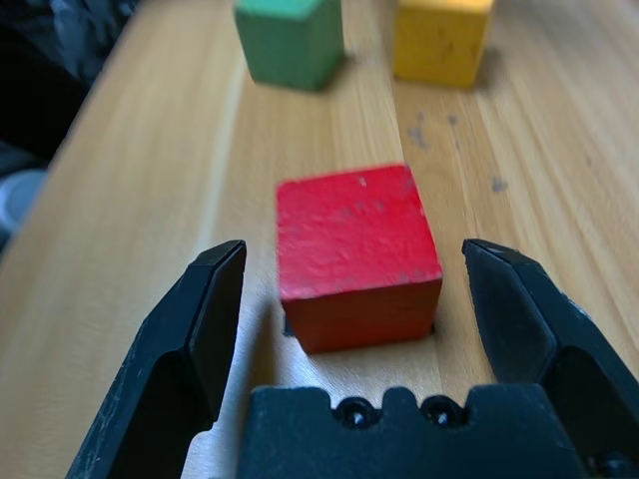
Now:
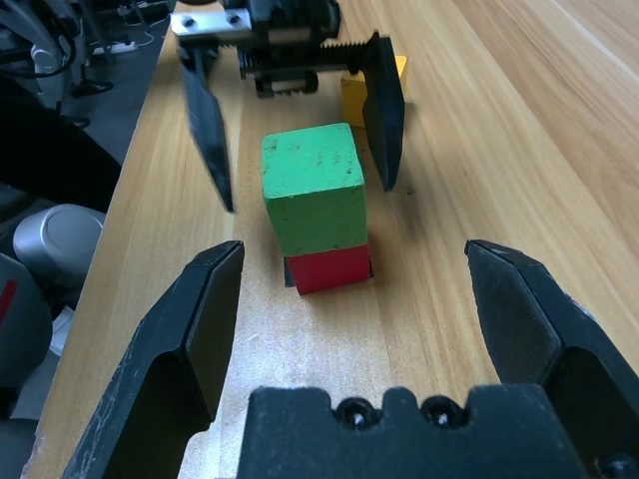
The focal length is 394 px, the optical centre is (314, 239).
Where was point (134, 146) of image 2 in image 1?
[96, 97]
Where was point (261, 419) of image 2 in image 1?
on the gripper
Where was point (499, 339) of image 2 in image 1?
on the gripper
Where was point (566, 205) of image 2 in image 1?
out of view
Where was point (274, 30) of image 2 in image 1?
out of view
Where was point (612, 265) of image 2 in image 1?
out of view
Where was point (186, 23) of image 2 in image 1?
out of view
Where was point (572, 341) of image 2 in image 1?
on the gripper
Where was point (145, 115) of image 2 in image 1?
[119, 57]
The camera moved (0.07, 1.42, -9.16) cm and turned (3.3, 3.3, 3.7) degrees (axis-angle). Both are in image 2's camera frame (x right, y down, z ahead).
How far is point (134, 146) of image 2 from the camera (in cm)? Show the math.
Match in image 1: (96, 97)
Lens distortion: small
With the camera's turn undone = (96, 97) rotated by (-3.3, -3.3, -3.7) degrees = (61, 133)
Parallax in x = 61 - 134 = -73 px
Pixels from centre = 61 - 314 = -253 px
Depth = (focal length * move right - pixels from centre * move ahead) / parallax = (394 * 0.07 - (-253) * (-9.16)) / (-73) = (27.58 - 2317.48) / (-73) = -2289.9 / (-73) = 31.4 cm
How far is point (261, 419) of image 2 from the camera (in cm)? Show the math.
Match in image 1: it moves with the camera, so can't triangulate
Depth ~ 5.9 cm
